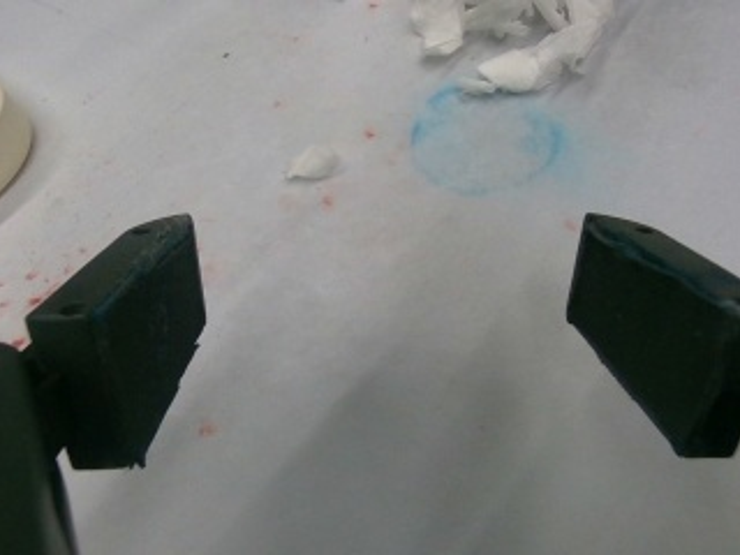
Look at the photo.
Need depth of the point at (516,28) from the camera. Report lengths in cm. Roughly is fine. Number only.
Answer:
17
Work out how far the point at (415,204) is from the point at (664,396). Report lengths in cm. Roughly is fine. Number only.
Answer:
9
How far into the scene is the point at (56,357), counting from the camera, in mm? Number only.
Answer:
69
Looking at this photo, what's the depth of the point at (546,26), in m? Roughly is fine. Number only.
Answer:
0.18
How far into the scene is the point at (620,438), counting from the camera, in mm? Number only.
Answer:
108
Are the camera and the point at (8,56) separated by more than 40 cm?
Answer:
No
